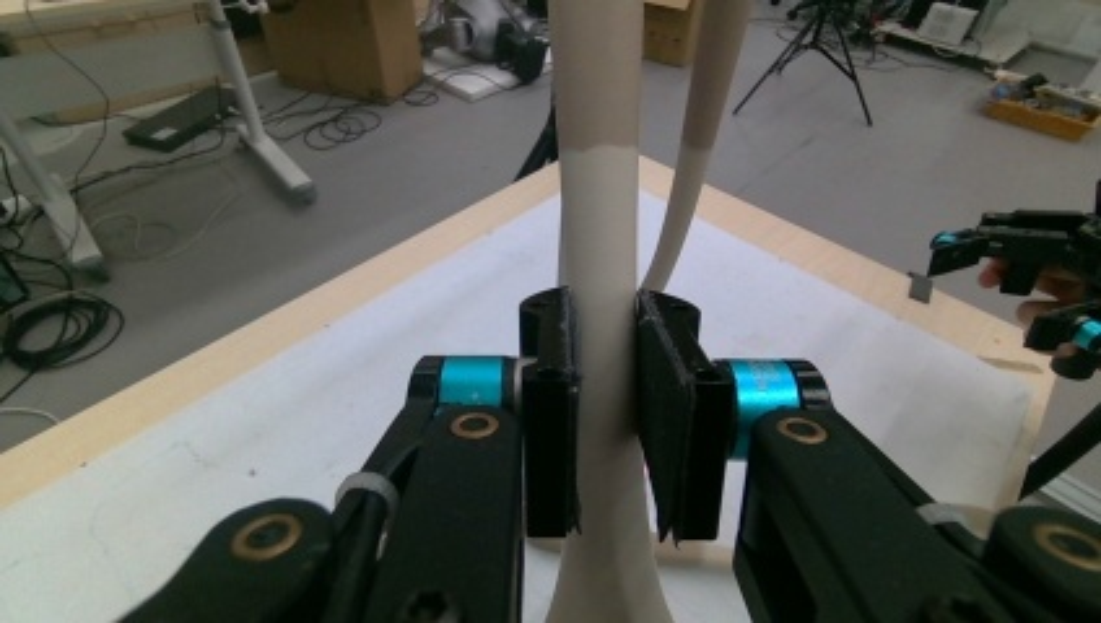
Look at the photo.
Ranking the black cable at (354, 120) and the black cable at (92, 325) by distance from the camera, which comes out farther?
black cable at (354, 120)
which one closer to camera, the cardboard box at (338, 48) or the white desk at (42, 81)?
white desk
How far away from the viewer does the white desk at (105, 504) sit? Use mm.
386
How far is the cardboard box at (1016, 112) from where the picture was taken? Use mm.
2278
